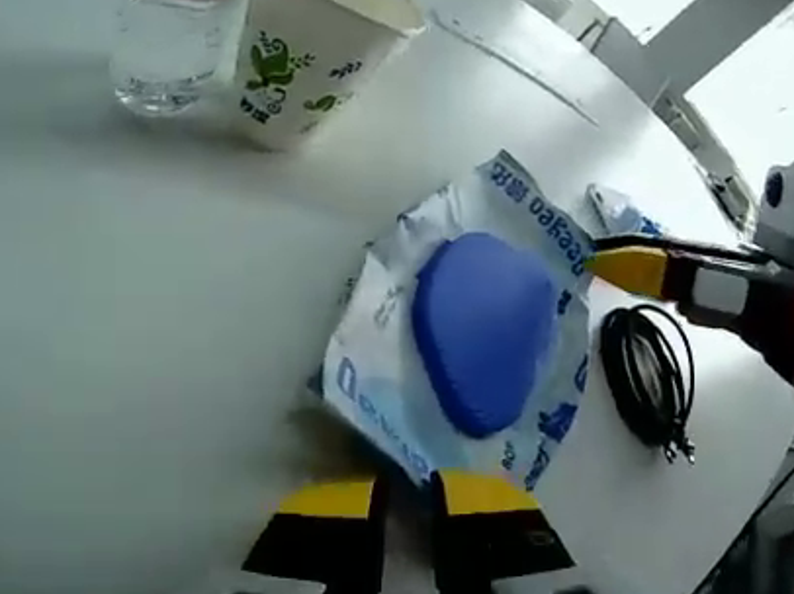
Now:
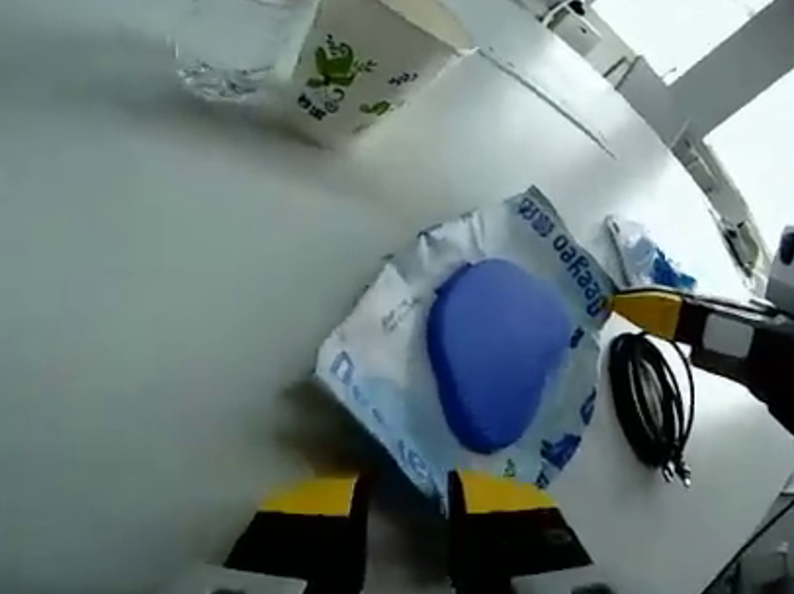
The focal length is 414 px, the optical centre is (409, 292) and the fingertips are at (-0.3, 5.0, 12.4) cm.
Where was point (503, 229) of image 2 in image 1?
[479, 200]
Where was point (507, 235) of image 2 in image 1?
[484, 206]
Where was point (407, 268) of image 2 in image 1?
[387, 255]
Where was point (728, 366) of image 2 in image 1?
[722, 320]
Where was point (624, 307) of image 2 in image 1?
[608, 268]
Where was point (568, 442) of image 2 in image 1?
[564, 412]
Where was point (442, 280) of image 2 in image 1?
[423, 262]
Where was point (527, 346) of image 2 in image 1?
[514, 321]
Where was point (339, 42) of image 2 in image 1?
[272, 38]
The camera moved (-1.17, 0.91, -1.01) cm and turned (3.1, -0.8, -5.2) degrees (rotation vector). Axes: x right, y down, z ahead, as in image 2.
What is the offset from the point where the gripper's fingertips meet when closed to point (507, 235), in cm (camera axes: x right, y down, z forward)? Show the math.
Same point in image 1: (484, 206)
Lens distortion: too large to triangulate
Depth ≈ 22.3 cm
Right of the camera ≈ 5.4 cm
Down from the camera ≈ -3.2 cm
From the fingertips = (right, down, depth) − fingertips = (5.4, -3.2, 22.3) − (-0.3, 5.0, 12.4) = (5.7, -8.2, 9.9) cm
Would closing now pinch that exact spot? no
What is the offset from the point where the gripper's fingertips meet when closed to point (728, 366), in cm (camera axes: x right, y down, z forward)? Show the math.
Same point in image 1: (722, 320)
Lens distortion: too large to triangulate
Depth ≈ 19.1 cm
Right of the camera ≈ 19.2 cm
Down from the camera ≈ 4.4 cm
From the fingertips = (right, down, depth) − fingertips = (19.2, 4.4, 19.1) − (-0.3, 5.0, 12.4) = (19.5, -0.6, 6.7) cm
Would closing now pinch that exact spot? no
